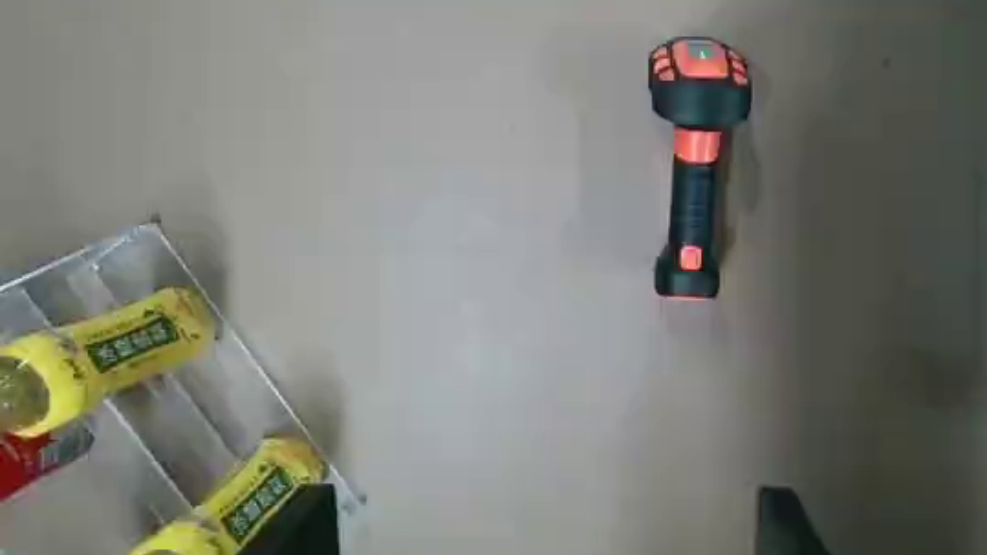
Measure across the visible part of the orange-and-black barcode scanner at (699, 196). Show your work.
True span ~ 19.1 cm
Opposite edges: (699, 37), (699, 297)
Span in the image = 297 - 37 = 260 px
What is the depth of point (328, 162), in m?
0.587
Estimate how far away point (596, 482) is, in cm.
62.6
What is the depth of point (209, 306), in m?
0.610
